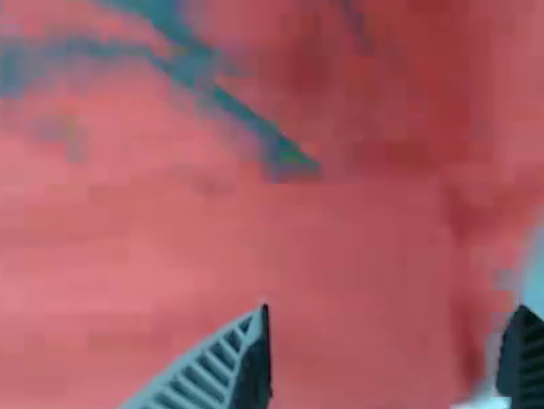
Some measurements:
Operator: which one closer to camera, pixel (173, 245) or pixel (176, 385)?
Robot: pixel (176, 385)
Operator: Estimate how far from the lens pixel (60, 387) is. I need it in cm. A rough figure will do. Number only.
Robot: 20
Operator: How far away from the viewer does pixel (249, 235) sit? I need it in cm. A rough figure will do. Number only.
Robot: 19
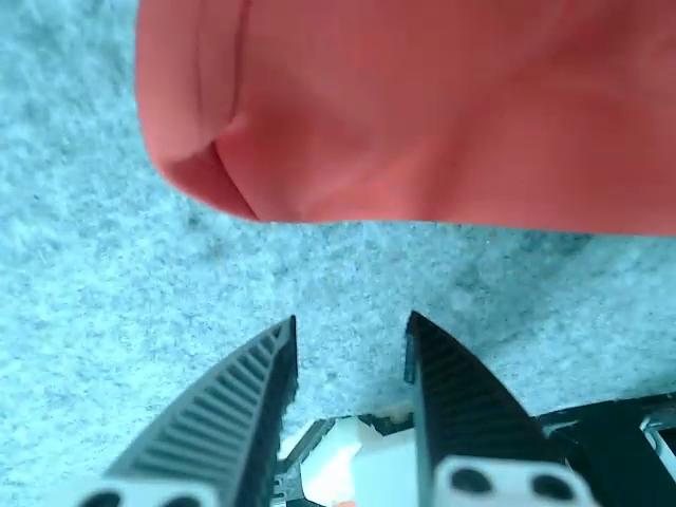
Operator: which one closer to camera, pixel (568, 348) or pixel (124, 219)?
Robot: pixel (124, 219)
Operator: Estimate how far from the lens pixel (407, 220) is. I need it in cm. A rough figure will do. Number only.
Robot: 14
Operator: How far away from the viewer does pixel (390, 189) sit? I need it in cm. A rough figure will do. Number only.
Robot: 13
